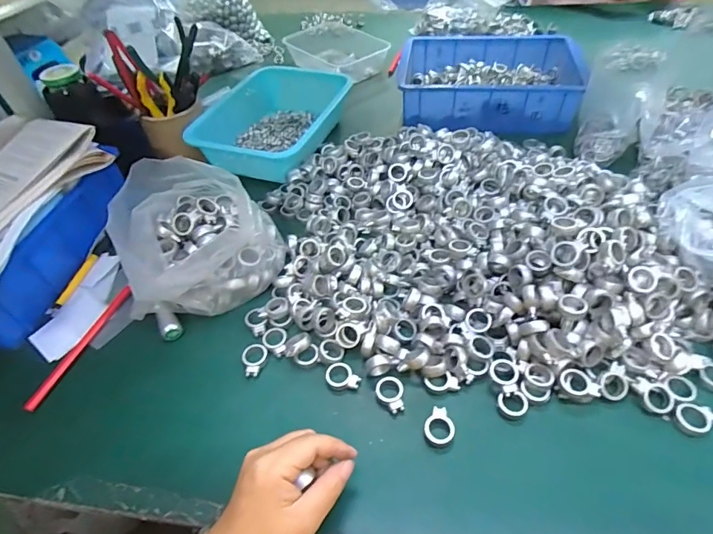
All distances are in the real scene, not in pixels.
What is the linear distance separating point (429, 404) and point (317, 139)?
448 millimetres

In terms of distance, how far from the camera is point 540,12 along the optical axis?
3.282ft

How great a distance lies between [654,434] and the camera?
35.9 cm

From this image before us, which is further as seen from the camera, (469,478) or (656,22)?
(656,22)

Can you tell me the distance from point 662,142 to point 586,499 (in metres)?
0.511

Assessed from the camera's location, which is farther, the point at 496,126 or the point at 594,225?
the point at 496,126

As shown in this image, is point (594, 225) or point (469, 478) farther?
point (594, 225)

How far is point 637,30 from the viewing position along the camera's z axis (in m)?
0.920

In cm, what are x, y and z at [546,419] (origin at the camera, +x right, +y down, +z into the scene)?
(17.2, 13.7, 37.2)

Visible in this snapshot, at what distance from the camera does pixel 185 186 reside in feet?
1.657

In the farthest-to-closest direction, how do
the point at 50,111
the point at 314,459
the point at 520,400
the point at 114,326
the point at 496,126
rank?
the point at 496,126, the point at 50,111, the point at 114,326, the point at 520,400, the point at 314,459

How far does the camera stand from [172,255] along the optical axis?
458 mm

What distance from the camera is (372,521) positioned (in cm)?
33.5

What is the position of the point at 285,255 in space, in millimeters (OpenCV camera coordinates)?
(-89, -15, 520)

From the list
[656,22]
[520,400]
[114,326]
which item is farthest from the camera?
[656,22]

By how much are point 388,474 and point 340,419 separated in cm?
6.4

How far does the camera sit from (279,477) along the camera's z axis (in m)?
0.293

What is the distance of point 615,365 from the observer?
1.255ft

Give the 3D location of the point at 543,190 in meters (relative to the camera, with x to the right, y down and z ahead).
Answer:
(0.218, -0.089, 0.480)

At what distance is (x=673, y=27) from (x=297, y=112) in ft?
2.820

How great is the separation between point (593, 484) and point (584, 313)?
145mm

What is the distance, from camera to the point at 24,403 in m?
0.419

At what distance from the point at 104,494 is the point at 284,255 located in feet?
0.962
